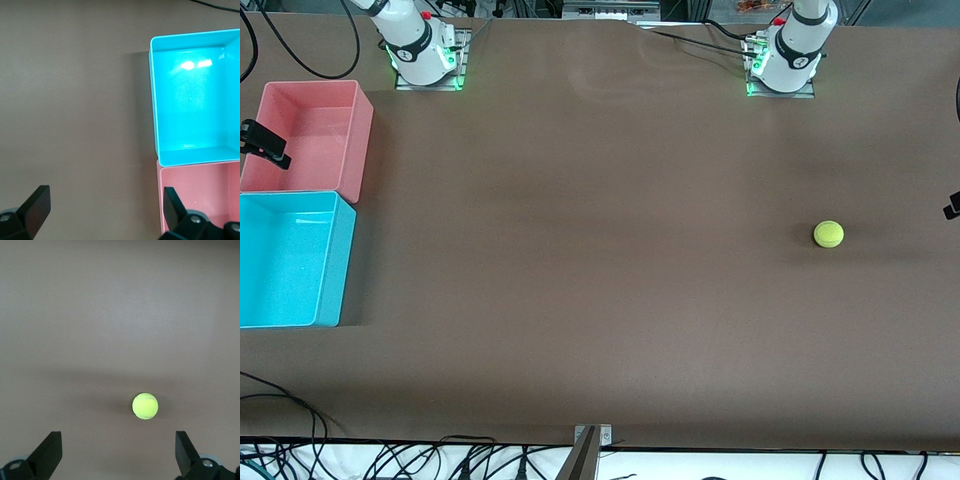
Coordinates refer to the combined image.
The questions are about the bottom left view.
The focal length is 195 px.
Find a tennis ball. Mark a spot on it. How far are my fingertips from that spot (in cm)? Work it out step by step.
Where the fingertips would meet: at (119, 435), depth ≈ 16.4 cm
Tennis ball: at (145, 406), depth ≈ 47.2 cm
Forward = object depth − fingertip depth = 47.2 − 16.4 = 30.8 cm
Right of the fingertips ≈ 4.4 cm
Down from the fingertips ≈ 4.5 cm
Distance = √(forward² + right² + down²) = √(30.8² + 4.4² + 4.5²) = 31.4 cm
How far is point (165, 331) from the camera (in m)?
0.493
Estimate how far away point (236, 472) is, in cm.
10.1
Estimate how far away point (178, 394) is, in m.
0.513
